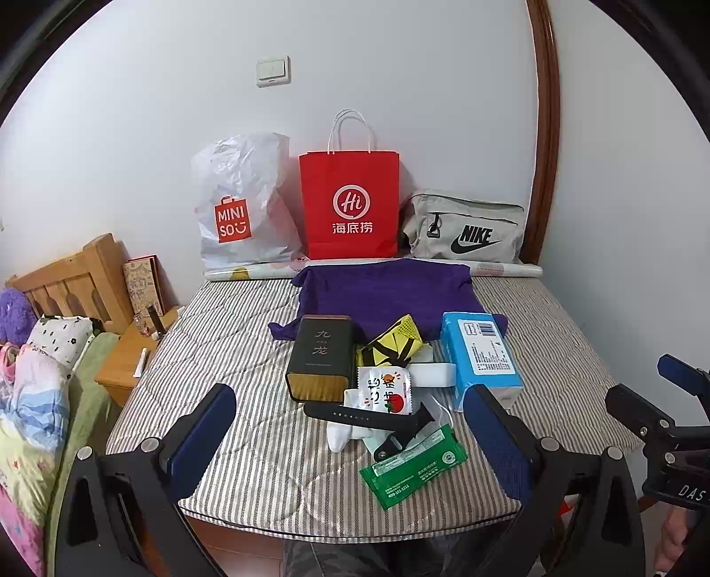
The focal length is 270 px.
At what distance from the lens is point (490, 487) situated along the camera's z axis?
0.797 ft

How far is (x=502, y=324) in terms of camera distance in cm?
43.4

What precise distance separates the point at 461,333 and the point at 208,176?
61.1 cm

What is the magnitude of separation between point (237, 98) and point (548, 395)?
94.4 centimetres

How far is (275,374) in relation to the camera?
15.75 inches

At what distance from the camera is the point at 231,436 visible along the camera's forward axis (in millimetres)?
305

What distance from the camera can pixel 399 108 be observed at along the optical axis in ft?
1.854

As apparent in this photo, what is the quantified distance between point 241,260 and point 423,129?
58.3 cm

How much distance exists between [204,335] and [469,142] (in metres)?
0.820

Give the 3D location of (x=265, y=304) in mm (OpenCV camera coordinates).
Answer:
(-178, -8, 548)

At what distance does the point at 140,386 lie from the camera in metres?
0.355

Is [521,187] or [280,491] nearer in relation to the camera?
[280,491]

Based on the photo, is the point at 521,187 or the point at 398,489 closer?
the point at 398,489

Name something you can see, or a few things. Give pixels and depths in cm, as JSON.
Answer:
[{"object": "black watch strap", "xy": [368, 417], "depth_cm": 28.9}, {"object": "dark tin", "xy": [320, 355], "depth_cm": 34.4}, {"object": "white plastic bag", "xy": [240, 204], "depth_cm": 53.4}, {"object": "purple cloth", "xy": [386, 297], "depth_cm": 55.2}, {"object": "red paper bag", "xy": [351, 204], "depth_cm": 60.4}, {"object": "white sock", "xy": [342, 432], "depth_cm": 28.8}]

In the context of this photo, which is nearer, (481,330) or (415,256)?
(481,330)

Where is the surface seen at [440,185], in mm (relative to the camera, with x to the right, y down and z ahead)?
(257, -349, 692)

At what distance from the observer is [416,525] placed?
0.218 metres

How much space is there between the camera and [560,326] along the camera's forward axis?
18.70 inches
